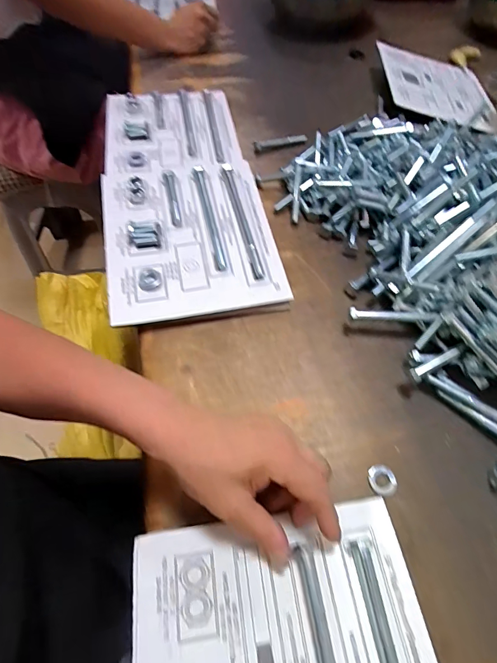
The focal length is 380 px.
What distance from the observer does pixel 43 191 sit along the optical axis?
0.908 m

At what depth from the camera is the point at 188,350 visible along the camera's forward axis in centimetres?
39.2

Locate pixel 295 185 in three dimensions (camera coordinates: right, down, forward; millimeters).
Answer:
(62, -193, 499)

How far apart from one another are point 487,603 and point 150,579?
0.248 meters

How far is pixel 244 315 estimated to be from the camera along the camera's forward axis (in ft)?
1.378

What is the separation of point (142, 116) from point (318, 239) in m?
0.350

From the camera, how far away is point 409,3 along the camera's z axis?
87.1 centimetres

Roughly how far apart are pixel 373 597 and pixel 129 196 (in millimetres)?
466

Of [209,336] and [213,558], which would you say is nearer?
[213,558]

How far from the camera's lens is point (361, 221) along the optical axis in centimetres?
47.9

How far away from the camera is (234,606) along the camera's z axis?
0.871ft

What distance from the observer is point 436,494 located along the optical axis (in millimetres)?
332

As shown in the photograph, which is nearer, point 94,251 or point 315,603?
point 315,603

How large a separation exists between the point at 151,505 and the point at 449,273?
370 millimetres

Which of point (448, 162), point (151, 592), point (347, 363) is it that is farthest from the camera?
point (448, 162)

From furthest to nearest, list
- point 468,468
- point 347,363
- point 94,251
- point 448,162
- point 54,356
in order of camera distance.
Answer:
point 94,251 > point 448,162 > point 347,363 > point 468,468 > point 54,356

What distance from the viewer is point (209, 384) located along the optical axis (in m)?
0.379

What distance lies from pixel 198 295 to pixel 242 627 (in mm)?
283

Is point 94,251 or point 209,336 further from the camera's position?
point 94,251

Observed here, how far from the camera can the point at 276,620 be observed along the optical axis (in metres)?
0.263

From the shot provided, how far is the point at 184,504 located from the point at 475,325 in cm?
30.1

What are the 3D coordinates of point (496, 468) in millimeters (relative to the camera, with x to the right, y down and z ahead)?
(211, 116, 332)

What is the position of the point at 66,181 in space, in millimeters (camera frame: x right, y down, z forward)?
(-416, -343, 860)
